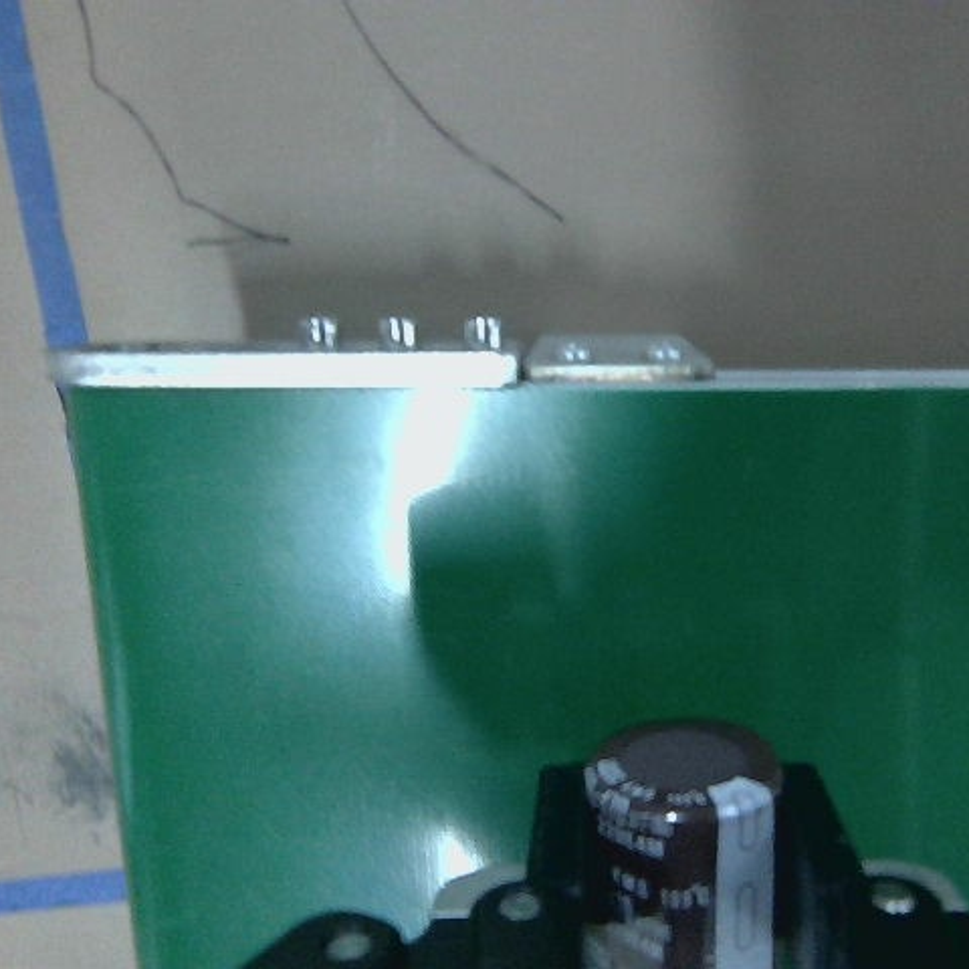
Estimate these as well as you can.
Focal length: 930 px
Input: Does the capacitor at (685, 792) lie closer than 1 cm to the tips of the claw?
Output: no
